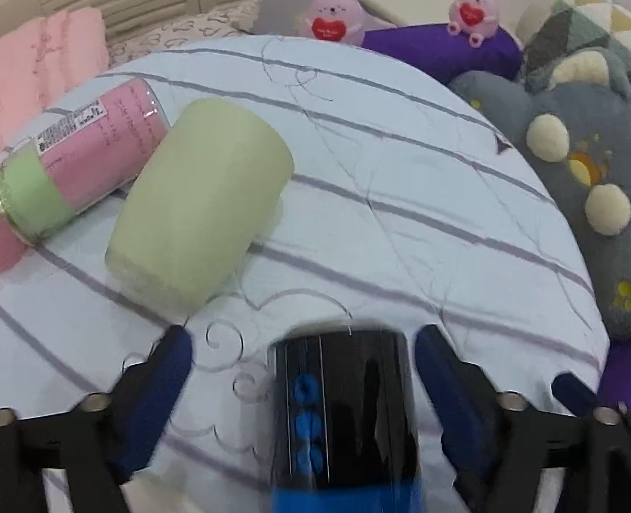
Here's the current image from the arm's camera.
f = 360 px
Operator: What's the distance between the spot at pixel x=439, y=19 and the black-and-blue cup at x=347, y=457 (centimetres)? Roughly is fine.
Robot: Roughly 113 cm in a straight line.
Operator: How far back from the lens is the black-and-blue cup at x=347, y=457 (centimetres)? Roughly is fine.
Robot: Roughly 11 cm from the viewpoint.
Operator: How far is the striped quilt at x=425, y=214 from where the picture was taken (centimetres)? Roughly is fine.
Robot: It's about 23 cm away.
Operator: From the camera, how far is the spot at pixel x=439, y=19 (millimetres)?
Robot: 851 mm.
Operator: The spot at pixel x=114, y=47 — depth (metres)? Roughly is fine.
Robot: The camera is 1.07 m from the spot at pixel x=114, y=47.
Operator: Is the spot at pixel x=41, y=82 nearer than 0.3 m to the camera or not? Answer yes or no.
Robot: No.
